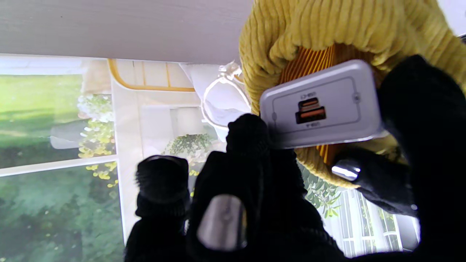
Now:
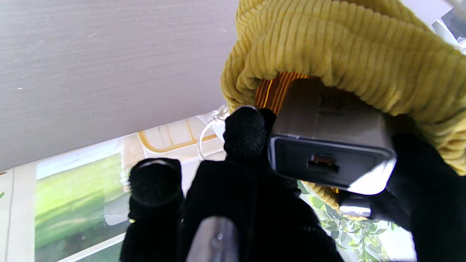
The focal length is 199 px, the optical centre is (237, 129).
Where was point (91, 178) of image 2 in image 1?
[42, 92]
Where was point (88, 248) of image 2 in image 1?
[24, 166]
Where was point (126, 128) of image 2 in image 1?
[97, 49]
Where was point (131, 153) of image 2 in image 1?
[96, 79]
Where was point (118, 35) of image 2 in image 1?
out of view
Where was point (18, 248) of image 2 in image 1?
out of view
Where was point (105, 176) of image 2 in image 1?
[59, 95]
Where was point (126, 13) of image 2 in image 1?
out of view
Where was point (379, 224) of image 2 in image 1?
hidden
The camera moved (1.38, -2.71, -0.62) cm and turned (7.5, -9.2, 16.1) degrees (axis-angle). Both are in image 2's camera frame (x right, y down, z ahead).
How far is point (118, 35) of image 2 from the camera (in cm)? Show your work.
Match in image 1: out of view, so can't triangulate
Depth by eye: about 23.0 cm
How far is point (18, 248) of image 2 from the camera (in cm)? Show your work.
Match in image 1: out of view, so can't triangulate
Depth by eye: about 34.2 cm
